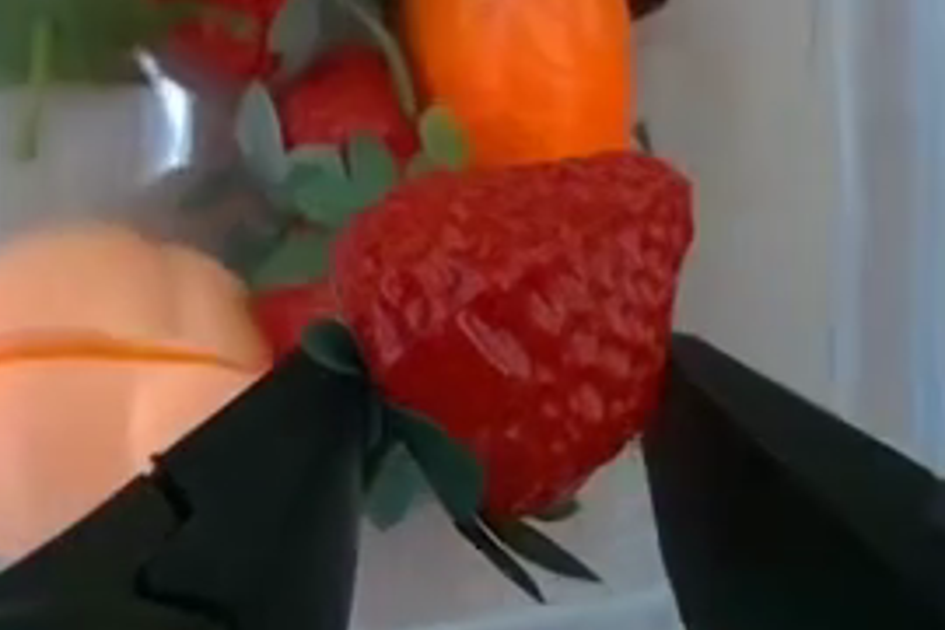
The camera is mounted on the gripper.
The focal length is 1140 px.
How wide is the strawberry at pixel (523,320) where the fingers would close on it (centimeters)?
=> 2.7 cm
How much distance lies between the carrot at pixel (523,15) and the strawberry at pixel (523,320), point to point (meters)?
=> 0.107 m
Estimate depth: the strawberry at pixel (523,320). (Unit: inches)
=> 3.7 in
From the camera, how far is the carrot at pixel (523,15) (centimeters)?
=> 19.3 cm
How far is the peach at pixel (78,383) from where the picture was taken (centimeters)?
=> 16.0 cm
